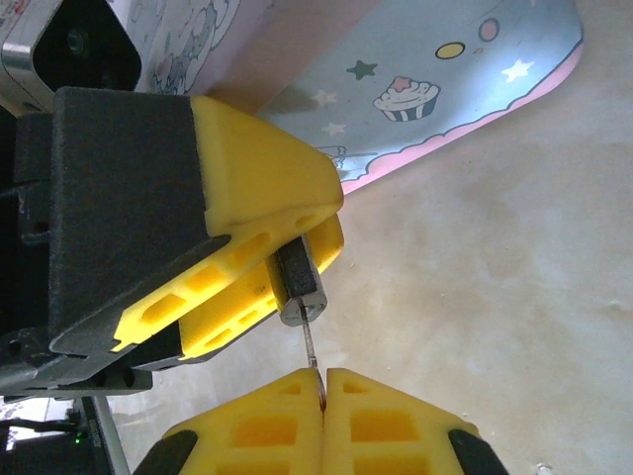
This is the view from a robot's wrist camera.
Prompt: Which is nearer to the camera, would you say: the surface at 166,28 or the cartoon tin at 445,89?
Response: the cartoon tin at 445,89

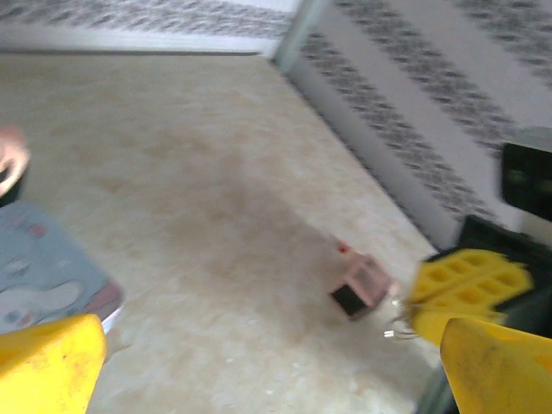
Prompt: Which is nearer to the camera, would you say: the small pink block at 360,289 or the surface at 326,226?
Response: the small pink block at 360,289

